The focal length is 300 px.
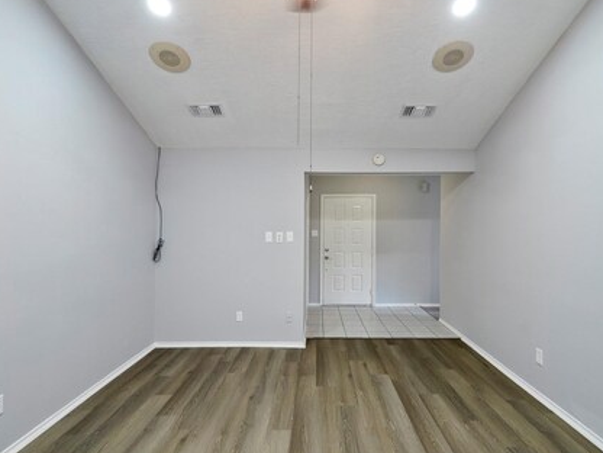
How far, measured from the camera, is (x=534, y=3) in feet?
6.67

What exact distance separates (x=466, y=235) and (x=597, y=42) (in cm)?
215

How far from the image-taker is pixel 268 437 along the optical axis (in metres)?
2.00

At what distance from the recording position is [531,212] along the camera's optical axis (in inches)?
103

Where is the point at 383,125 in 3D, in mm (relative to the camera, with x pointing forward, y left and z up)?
(3127, -842, 1050)

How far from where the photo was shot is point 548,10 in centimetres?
208

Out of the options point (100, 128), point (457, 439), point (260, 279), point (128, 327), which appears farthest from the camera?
point (260, 279)

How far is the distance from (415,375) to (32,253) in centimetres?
319

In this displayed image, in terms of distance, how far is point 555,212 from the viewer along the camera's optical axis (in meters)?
2.36

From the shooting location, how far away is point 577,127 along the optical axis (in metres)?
2.15

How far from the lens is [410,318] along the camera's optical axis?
4.65 meters

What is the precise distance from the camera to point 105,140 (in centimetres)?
258

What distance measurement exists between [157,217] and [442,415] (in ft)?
10.8

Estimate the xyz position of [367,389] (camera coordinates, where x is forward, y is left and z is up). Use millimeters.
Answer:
(2620, -553, -1375)

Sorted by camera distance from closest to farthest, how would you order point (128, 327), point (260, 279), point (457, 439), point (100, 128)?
1. point (457, 439)
2. point (100, 128)
3. point (128, 327)
4. point (260, 279)

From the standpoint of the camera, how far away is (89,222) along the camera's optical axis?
2415 mm

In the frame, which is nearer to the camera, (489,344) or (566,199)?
(566,199)

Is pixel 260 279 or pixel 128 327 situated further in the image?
pixel 260 279

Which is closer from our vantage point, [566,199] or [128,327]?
[566,199]

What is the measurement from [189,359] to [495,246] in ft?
11.0

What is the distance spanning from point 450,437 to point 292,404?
1099 millimetres

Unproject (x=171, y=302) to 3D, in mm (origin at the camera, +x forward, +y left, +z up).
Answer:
(3473, 1500, -868)

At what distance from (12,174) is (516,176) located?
3.83 metres
